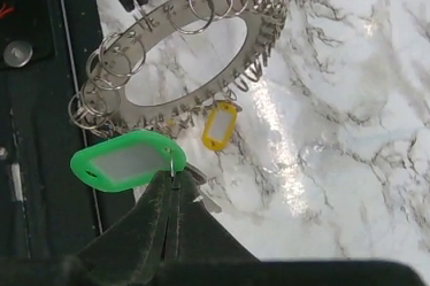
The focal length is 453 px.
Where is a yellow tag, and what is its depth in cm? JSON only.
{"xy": [220, 125], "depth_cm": 39.6}
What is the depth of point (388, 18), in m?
0.42
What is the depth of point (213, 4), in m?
0.22
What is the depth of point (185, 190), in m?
0.12
